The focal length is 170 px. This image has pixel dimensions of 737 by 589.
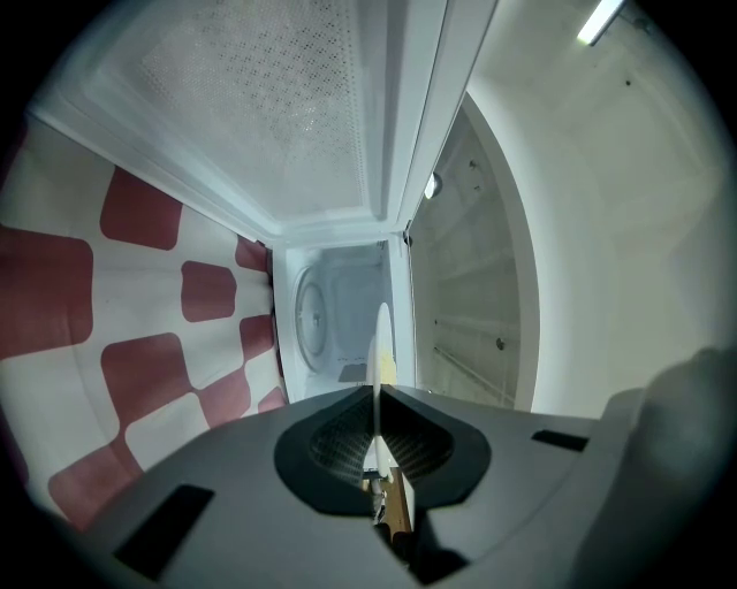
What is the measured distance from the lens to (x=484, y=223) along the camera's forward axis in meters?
2.910

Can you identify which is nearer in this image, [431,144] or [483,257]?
[431,144]

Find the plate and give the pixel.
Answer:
(381, 335)

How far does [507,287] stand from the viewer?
2604 millimetres

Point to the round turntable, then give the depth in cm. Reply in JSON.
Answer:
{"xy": [308, 322], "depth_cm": 34.1}

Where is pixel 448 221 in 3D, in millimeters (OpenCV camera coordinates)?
(2094, -2072, 4197)

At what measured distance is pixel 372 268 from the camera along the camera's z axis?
52.5cm

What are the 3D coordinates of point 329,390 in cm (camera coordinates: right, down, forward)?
(-8.0, 18.4, 32.1)

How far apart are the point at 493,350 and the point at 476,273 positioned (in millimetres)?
1692

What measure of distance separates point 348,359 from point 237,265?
388mm

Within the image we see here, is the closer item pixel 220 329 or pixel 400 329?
pixel 220 329

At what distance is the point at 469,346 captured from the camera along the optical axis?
4020 millimetres

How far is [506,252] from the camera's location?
2.501m

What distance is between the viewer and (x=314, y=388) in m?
0.322

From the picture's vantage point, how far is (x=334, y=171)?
5.58 inches

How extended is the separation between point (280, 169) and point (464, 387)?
539.7cm

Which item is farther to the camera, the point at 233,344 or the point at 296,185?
the point at 233,344

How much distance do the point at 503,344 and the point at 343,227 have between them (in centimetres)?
345.3

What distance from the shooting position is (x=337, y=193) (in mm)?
176
